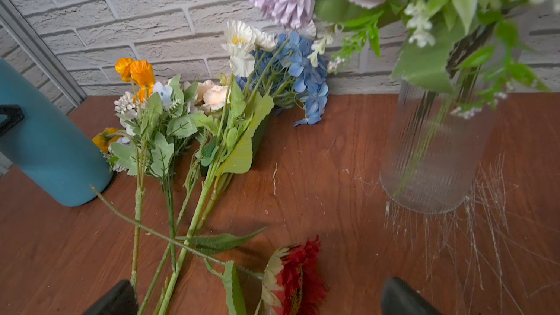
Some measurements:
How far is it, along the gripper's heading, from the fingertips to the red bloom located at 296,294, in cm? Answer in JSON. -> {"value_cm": 8.0}
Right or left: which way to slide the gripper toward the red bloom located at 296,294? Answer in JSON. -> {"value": "right"}
